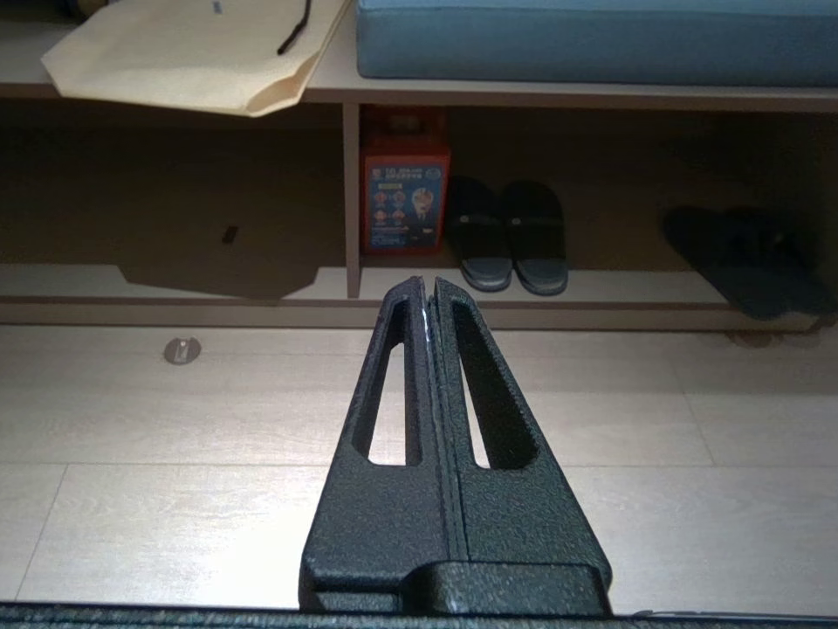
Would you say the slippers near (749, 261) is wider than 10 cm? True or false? True
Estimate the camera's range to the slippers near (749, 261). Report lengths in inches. About 37.3 in
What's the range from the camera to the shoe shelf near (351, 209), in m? About 0.782 m
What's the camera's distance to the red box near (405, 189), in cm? About 88.7 cm
